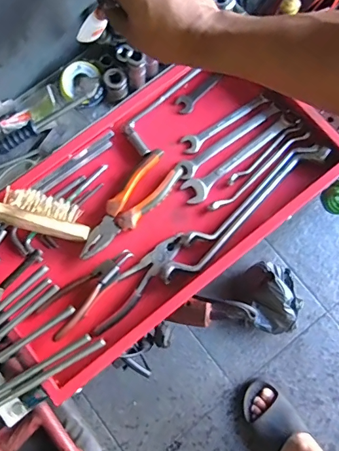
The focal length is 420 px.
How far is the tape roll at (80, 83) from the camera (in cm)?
55.9
